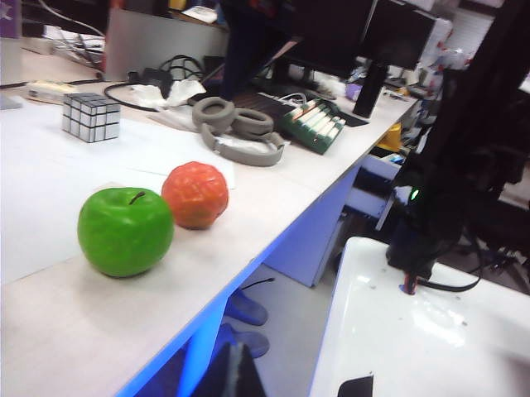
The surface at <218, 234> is 0.0cm above the table.
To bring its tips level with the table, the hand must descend 16.5cm.
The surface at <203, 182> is 6.0cm above the table.
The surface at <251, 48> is 21.2cm above the table.
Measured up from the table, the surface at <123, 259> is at 3.1cm.
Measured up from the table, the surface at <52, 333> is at 0.0cm.
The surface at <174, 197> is 4.2cm above the table.
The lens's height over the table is 24.1cm.
